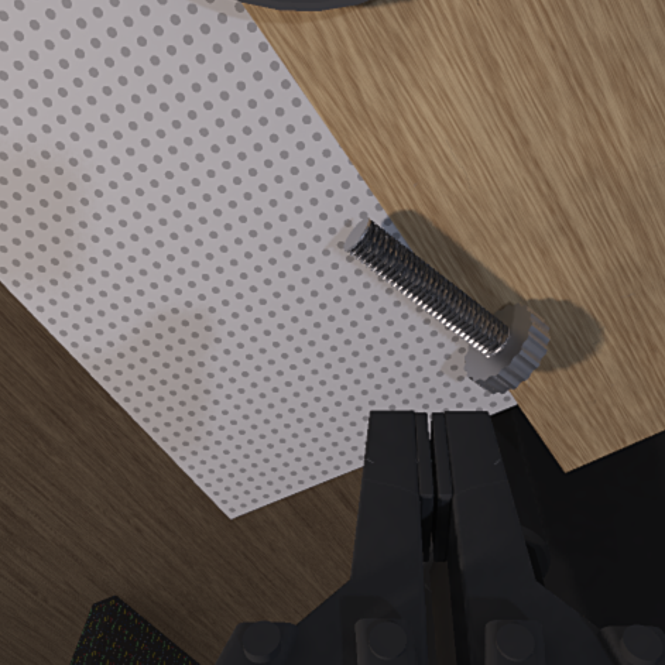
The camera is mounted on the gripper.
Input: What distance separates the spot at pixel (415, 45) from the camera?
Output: About 29.5 cm
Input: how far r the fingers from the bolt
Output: About 22.2 cm
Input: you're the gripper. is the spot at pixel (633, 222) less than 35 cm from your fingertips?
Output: Yep
